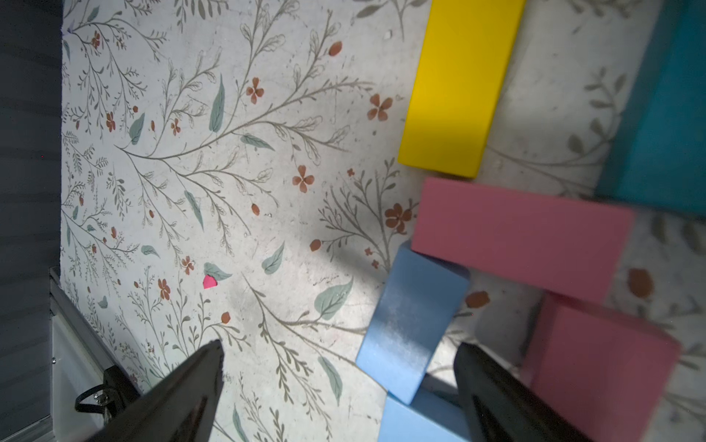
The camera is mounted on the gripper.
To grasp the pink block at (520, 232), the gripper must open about 1.1 inches.
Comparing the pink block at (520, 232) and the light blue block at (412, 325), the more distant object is the light blue block.
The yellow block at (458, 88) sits 3.5 inches from the camera.
